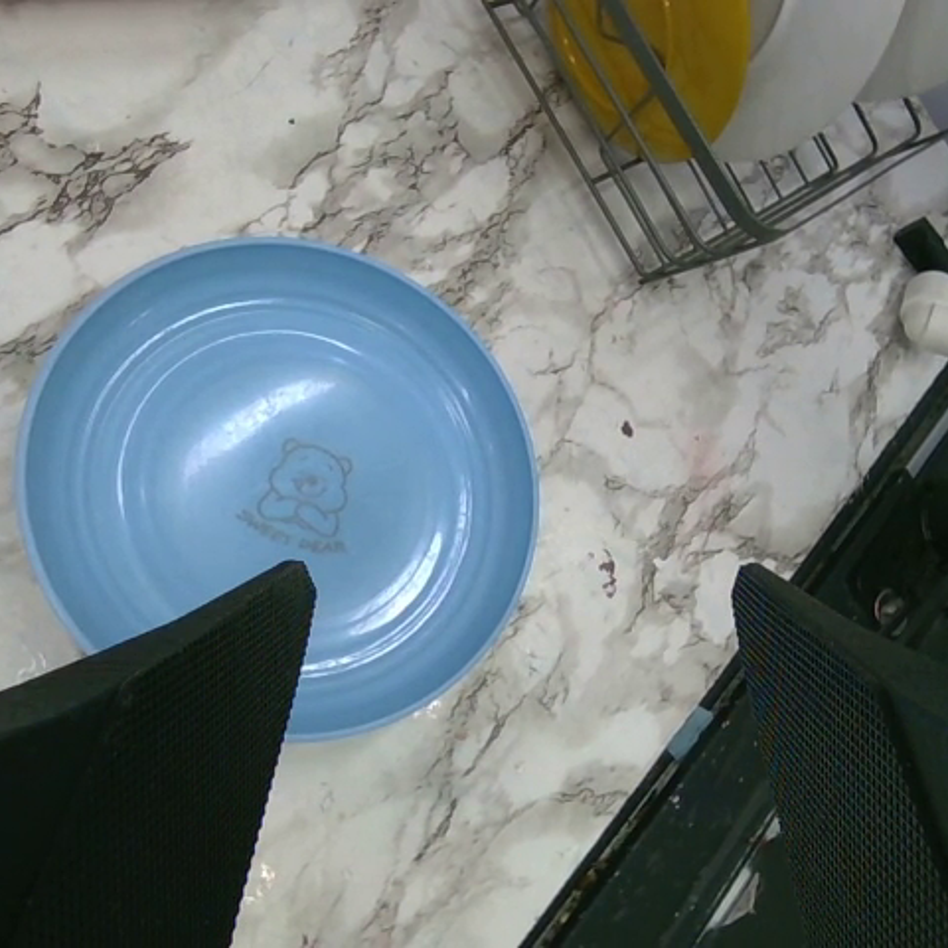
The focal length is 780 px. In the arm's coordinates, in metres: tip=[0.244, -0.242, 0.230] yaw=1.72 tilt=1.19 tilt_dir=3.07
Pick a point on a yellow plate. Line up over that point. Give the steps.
Yellow plate: at (700, 38)
Going straight down, the gripper lands at: (308, 639)
Error right in the image ~ 0.135 m
Error up in the image ~ 0.271 m
Image right, in the arm's axes = (cos(yaw), sin(yaw)) = (cos(1.72), sin(1.72)) = (-0.149, 0.989)
Image up, in the arm's axes = (-sin(yaw), cos(yaw)) = (-0.989, -0.149)
Move = error right * image right + error up * image up = 0.135 * (-0.149, 0.989) + 0.271 * (-0.989, -0.149) = (-0.288, 0.093) m
Goal = tip + move = (0.244, -0.242) + (-0.288, 0.093) = (-0.044, -0.149) m
Length of the move = sqrt((-0.288)**2 + 0.093**2) = 0.303 m
Lined up already (within 0.02 m)? 0.303 >= 0.02, so no
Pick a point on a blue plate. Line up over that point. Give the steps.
Blue plate: at (261, 403)
Going straight down, the gripper lands at: (308, 639)
Error right in the image ~ -0.031 m
Error up in the image ~ 0.093 m
Image right, in the arm's axes = (cos(yaw), sin(yaw)) = (cos(1.72), sin(1.72)) = (-0.149, 0.989)
Image up, in the arm's axes = (-sin(yaw), cos(yaw)) = (-0.989, -0.149)
Move = error right * image right + error up * image up = -0.031 * (-0.149, 0.989) + 0.093 * (-0.989, -0.149) = (-0.087, -0.045) m
Goal = tip + move = (0.244, -0.242) + (-0.087, -0.045) = (0.157, -0.287) m
Length of the move = sqrt((-0.087)**2 + (-0.045)**2) = 0.098 m
Lined up already (within 0.02 m)? 0.098 >= 0.02, so no
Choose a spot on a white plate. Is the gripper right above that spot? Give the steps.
White plate: at (822, 48)
Going straight down, the gripper lands at: (308, 639)
Error right in the image ~ 0.186 m
Error up in the image ~ 0.265 m
Image right, in the arm's axes = (cos(yaw), sin(yaw)) = (cos(1.72), sin(1.72)) = (-0.149, 0.989)
Image up, in the arm's axes = (-sin(yaw), cos(yaw)) = (-0.989, -0.149)
Move = error right * image right + error up * image up = 0.186 * (-0.149, 0.989) + 0.265 * (-0.989, -0.149) = (-0.290, 0.144) m
Goal = tip + move = (0.244, -0.242) + (-0.290, 0.144) = (-0.046, -0.098) m
Length of the move = sqrt((-0.290)**2 + 0.144**2) = 0.324 m
Lined up (within 0.02 m)? 0.324 >= 0.02, so no
